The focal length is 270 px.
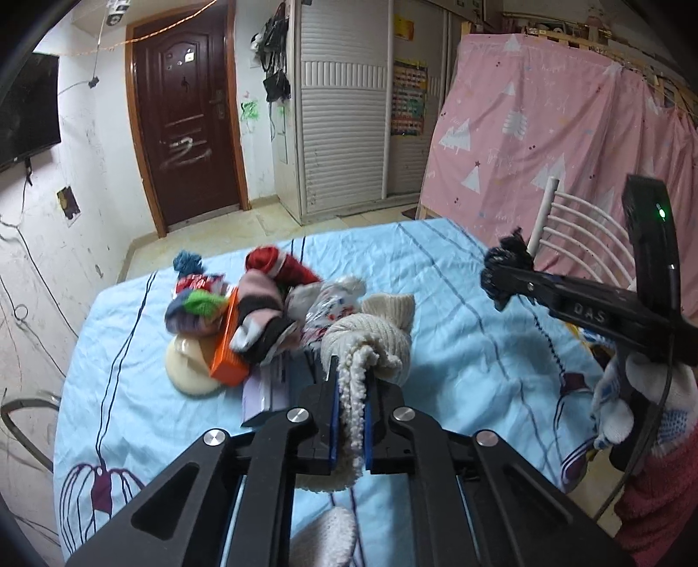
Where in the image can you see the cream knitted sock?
(375, 340)

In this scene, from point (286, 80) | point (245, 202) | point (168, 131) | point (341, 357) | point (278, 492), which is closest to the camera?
point (278, 492)

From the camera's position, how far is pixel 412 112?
5.959 ft

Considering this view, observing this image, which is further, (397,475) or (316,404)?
(397,475)

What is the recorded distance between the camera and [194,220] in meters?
2.071

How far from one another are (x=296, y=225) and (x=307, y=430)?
2.057 metres

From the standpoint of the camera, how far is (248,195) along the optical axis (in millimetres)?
2212

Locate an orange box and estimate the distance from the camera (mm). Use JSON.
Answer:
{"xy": [227, 349], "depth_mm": 181}

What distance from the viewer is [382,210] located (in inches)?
86.69

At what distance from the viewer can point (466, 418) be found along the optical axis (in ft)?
0.552

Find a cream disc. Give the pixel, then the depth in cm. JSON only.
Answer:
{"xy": [188, 367], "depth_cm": 18.6}

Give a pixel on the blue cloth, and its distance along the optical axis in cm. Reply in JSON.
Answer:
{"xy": [436, 279], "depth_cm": 30.3}

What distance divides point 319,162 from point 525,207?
4.512ft

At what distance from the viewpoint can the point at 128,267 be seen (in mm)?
1595

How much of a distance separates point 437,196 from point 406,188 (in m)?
0.832

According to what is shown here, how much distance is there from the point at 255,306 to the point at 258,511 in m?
0.162

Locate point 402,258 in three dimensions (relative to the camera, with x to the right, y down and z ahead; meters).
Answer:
(0.065, -0.048, 0.331)

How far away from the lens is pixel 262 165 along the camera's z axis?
2087mm

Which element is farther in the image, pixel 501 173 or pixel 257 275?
pixel 501 173

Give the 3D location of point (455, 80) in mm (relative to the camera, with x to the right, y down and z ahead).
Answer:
(648, -1343, 1157)

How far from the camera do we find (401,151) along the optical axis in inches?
79.45
